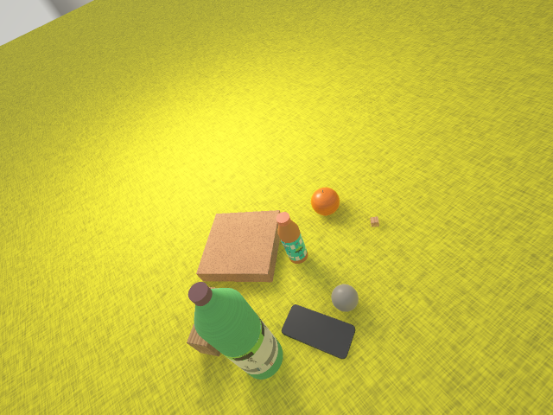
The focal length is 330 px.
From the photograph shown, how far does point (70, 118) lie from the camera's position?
5.819ft

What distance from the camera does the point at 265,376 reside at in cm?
64.7

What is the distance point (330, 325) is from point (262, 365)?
16.6cm

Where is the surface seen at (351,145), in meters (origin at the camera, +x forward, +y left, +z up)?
(1.030, -0.236, 0.195)

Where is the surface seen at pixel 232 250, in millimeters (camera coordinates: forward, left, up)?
(837, 114, -110)

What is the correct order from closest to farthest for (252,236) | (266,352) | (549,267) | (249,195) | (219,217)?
(266,352)
(549,267)
(252,236)
(219,217)
(249,195)

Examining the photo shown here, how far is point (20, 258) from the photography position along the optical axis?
43.94 inches

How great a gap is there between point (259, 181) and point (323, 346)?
0.544m

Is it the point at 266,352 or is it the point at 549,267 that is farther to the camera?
the point at 549,267

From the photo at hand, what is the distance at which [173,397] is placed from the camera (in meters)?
0.683

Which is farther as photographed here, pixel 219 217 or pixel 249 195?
pixel 249 195

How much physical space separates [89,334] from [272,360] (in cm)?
52.3

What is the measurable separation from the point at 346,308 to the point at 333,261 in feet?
0.462

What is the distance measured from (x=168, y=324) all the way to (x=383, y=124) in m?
0.862

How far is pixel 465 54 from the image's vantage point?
3.852 feet

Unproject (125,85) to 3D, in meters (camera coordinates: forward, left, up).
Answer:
(1.862, 0.863, 0.700)

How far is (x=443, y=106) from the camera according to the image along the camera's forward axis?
103.0cm

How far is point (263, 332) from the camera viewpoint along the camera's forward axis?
57.8cm

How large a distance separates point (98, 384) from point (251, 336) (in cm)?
46.7

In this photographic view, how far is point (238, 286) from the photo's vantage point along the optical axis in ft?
2.662

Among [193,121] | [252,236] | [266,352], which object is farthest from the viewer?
[193,121]

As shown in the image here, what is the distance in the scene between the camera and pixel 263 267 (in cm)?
77.8
